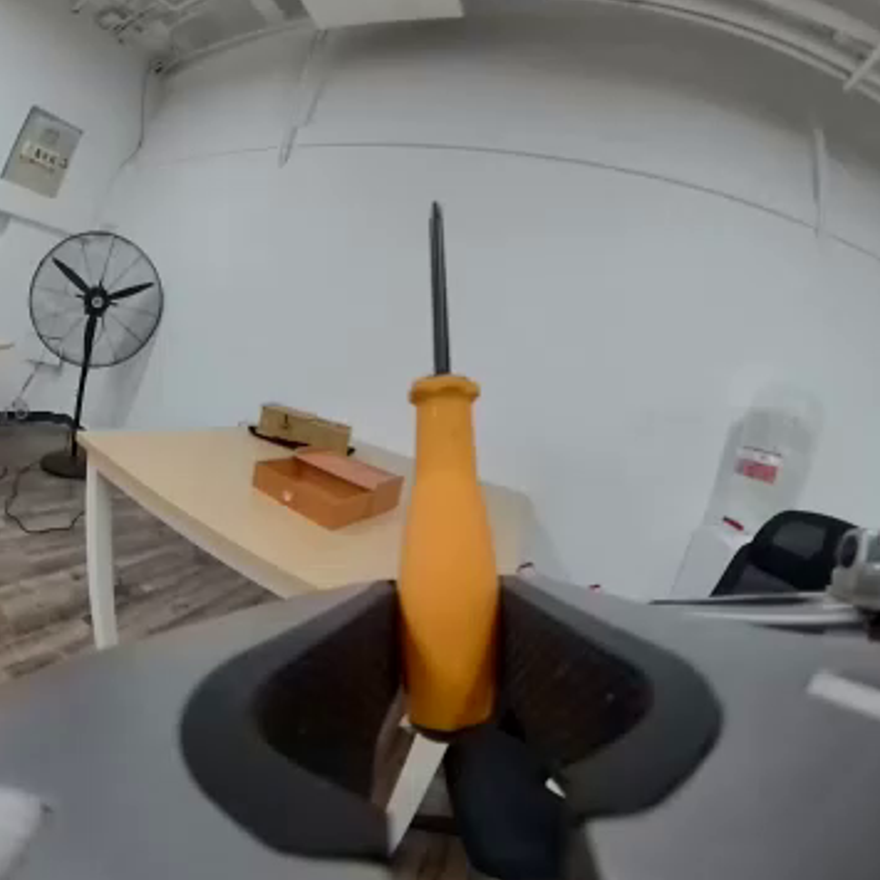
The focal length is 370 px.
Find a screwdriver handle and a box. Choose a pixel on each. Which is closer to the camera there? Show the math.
Screwdriver handle: pixel (452, 566), depth: about 10.0 cm
Box: pixel (281, 422), depth: about 115.5 cm
Comparison: 10.0 < 115.5
Closer to the camera: screwdriver handle
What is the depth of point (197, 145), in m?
1.964
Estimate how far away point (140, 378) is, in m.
1.992
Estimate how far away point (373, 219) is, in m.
1.579
